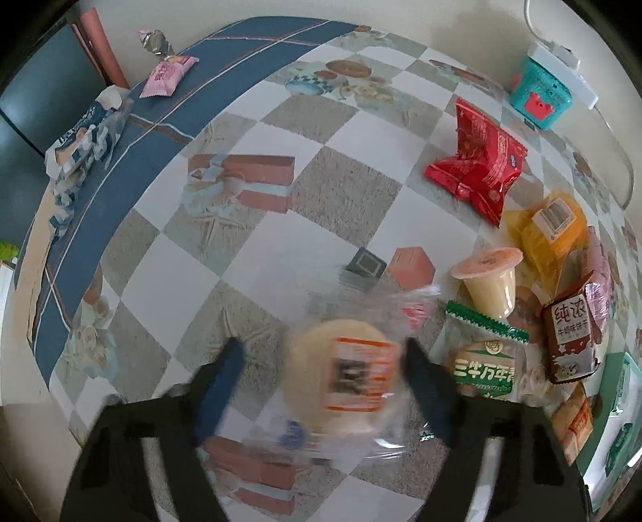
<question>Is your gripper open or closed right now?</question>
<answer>Your gripper is open, with its two fingers apart.</answer>
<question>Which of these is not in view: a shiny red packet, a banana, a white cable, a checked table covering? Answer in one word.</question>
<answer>Banana</answer>
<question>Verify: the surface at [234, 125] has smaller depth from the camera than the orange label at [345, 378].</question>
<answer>nope</answer>
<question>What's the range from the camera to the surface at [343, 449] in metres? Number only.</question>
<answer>0.120</answer>
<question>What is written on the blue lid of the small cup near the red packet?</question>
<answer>The lid is peach-coloured, not blue.</answer>
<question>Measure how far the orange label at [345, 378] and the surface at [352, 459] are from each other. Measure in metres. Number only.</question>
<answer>0.074</answer>
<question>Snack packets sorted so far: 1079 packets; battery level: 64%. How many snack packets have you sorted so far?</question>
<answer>You have sorted 1079 packets so far.</answer>
